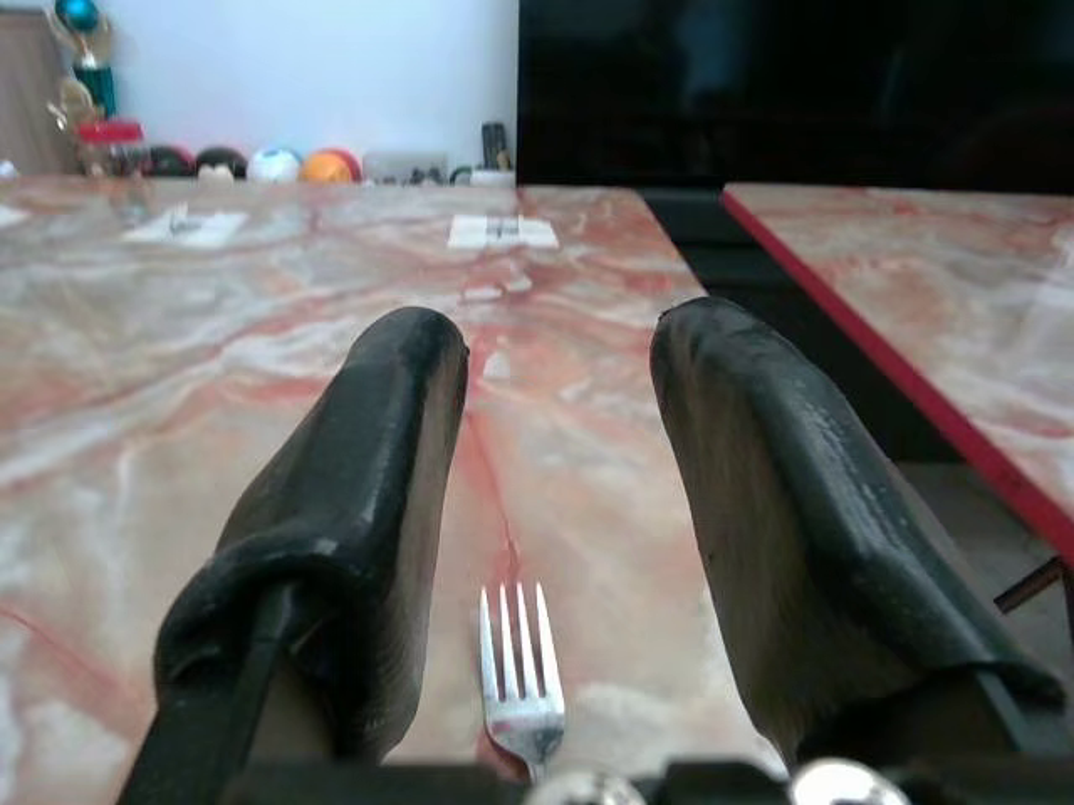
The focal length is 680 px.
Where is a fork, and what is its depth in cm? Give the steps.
Location: (524, 721)
Edge pixels: (481, 686), (558, 679)
Size in the image = sqrt((558 - 481)^2 + (686 - 679)^2) = 77 px
True size ≈ 2.4 cm
Distance from the camera = focal length * true size / size in the image = 680 * 2.4 / 77 = 21.2 cm
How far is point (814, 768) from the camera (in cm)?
6.4
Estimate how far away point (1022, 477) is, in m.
0.309
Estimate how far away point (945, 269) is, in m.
0.570
